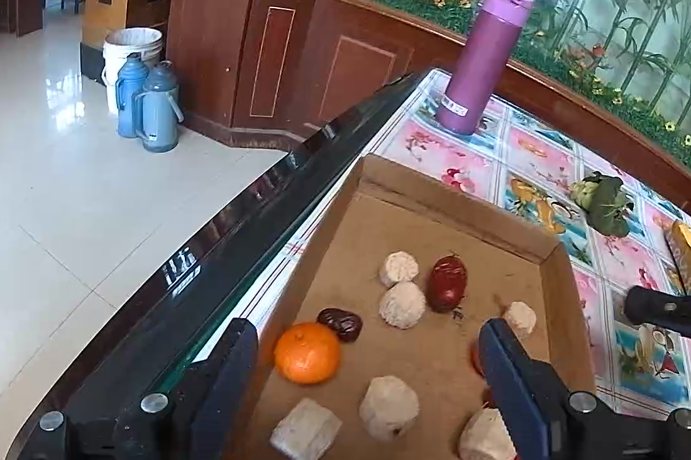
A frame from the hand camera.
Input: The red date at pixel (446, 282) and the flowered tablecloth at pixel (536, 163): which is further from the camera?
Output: The flowered tablecloth
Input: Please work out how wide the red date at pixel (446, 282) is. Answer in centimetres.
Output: Around 2.9 cm
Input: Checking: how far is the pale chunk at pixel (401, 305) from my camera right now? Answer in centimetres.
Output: Around 24.1 cm
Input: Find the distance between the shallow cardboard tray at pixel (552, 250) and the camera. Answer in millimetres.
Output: Around 339 mm
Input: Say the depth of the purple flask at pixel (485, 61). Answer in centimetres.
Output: Around 46.5 cm
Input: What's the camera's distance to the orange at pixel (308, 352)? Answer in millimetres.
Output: Around 190 mm
